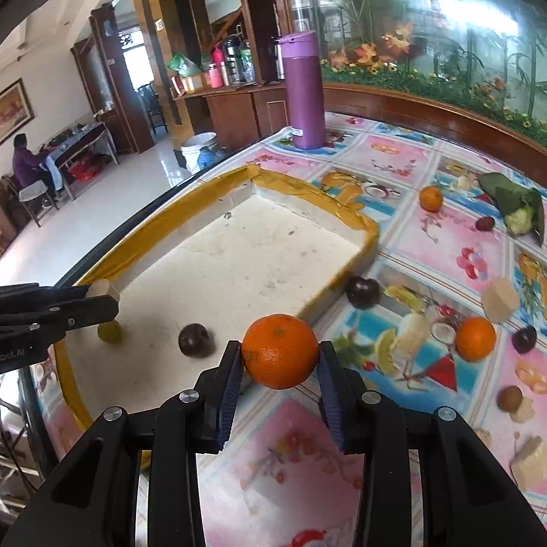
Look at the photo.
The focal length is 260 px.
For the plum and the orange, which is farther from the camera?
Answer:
That would be the plum.
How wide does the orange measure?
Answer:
I'd estimate 33 mm.
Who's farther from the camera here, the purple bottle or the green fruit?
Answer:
The more distant is the purple bottle.
